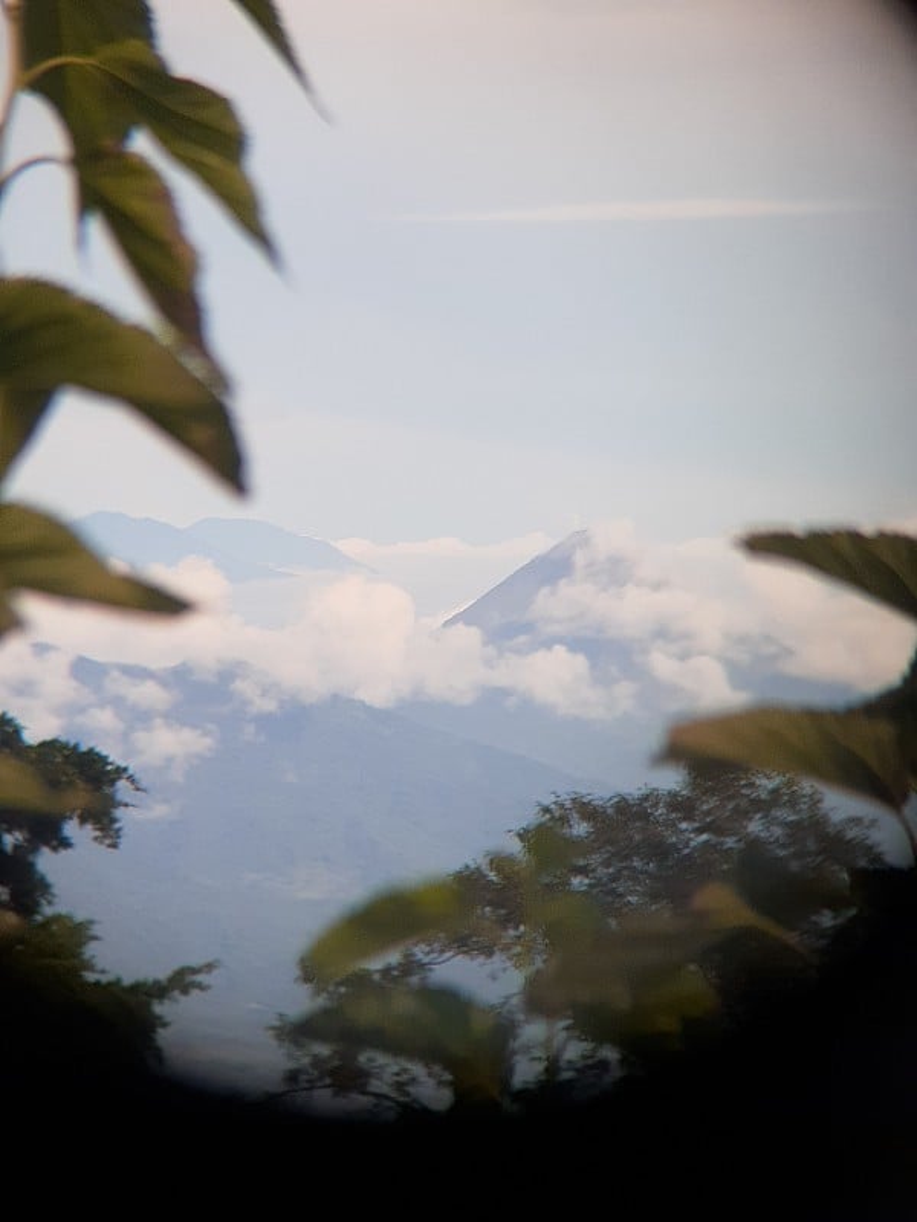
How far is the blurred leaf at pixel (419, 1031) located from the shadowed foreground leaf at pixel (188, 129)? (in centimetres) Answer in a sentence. A string stretched from the blurred leaf at pixel (419, 1031) to the shadowed foreground leaf at pixel (188, 129) would measure 43.0 cm.
